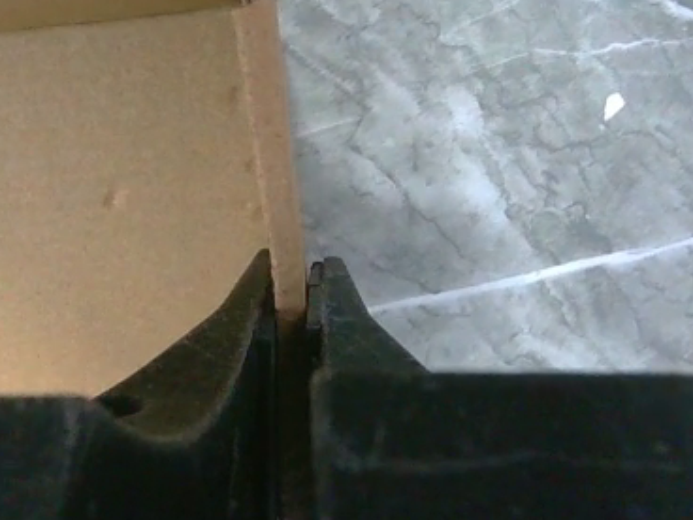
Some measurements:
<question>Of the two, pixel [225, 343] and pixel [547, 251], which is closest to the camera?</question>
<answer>pixel [225, 343]</answer>
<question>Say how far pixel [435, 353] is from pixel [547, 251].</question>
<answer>3 cm</answer>
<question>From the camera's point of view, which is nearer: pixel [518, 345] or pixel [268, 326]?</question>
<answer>pixel [268, 326]</answer>
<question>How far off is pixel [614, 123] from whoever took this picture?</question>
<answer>16 cm</answer>
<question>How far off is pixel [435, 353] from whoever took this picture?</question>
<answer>17 cm</answer>
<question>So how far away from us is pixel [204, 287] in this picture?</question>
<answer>16 cm</answer>
